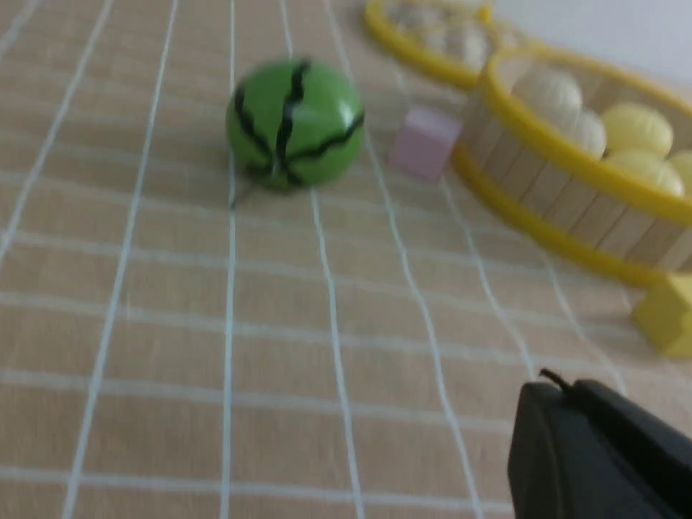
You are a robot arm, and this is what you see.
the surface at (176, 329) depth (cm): 26
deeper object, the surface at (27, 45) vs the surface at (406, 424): surface at (27, 45)
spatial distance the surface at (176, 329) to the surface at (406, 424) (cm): 10
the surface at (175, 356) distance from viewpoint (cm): 25
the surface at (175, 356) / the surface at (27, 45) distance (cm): 26
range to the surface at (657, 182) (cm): 40
